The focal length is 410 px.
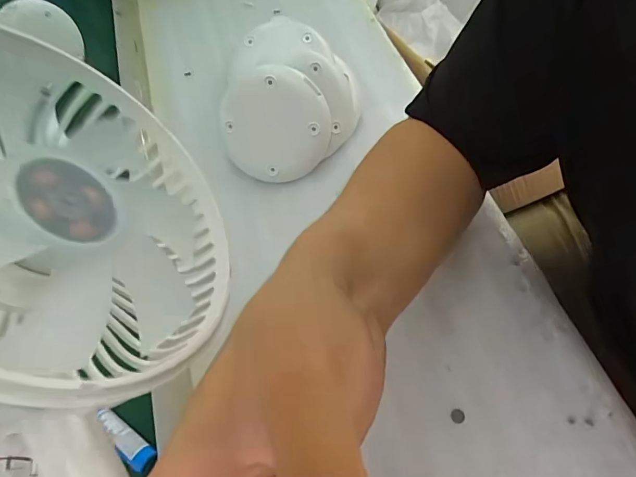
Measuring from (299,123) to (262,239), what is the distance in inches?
4.94

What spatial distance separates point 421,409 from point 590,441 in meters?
0.12

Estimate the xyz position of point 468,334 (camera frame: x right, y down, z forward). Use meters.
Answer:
(0.115, 0.074, 0.315)

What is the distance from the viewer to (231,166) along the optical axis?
42.1 centimetres

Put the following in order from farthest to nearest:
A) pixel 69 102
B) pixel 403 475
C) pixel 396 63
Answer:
pixel 396 63
pixel 403 475
pixel 69 102

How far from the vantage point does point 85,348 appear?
121 mm

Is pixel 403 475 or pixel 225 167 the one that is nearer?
pixel 403 475

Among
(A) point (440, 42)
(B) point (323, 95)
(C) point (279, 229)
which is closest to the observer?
(B) point (323, 95)

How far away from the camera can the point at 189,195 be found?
0.19 m

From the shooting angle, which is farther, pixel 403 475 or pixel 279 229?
pixel 279 229

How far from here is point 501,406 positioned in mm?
301

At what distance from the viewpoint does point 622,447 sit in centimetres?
27.7

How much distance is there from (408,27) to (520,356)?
615 millimetres

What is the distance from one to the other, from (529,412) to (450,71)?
0.25m

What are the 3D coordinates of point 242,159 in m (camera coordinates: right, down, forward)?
(-0.075, -0.080, 0.412)

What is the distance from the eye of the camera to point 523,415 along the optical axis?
0.978 ft

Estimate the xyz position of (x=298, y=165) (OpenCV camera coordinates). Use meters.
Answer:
(-0.019, -0.073, 0.410)

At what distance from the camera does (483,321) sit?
1.050 ft

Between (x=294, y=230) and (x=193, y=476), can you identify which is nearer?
(x=193, y=476)

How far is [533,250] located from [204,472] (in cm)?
53.0

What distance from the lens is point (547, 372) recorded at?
1.009 feet

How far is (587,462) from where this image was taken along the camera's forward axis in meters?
0.28

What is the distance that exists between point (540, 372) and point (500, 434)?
0.182 feet
